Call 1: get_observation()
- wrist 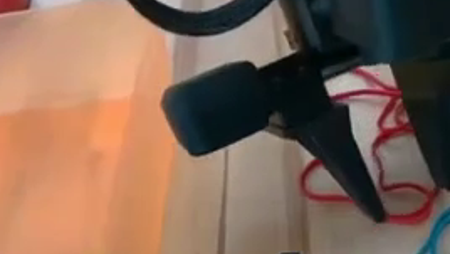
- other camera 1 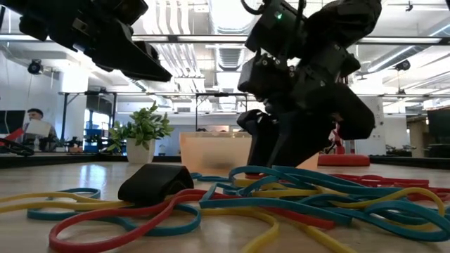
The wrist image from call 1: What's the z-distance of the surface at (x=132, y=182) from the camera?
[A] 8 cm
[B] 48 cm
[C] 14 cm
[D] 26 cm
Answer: [D]
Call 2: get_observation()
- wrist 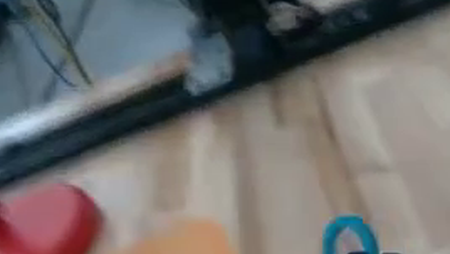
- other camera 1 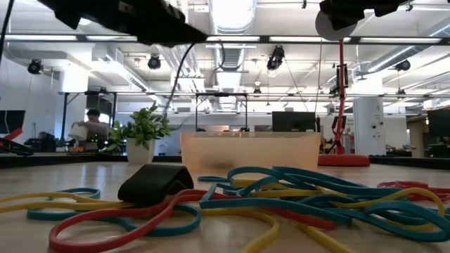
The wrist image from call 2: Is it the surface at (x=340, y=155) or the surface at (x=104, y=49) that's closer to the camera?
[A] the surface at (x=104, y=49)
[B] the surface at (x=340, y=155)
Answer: [B]
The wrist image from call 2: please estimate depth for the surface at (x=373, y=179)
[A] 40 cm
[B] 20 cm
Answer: [A]
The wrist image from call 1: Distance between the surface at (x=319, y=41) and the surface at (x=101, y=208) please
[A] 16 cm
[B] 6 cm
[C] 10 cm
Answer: [A]
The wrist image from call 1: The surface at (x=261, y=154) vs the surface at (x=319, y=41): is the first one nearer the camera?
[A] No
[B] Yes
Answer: [A]
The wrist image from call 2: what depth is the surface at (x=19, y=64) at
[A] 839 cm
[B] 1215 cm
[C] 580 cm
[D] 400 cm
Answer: [D]
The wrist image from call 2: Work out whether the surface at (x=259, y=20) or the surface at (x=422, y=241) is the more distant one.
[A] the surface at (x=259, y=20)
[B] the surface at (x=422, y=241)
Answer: [A]
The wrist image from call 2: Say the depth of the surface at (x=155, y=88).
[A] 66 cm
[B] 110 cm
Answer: [A]
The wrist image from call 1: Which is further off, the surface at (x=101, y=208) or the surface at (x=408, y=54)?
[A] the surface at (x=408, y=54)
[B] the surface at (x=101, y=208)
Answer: [B]
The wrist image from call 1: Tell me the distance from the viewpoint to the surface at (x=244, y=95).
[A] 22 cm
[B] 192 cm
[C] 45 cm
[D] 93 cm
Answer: [A]
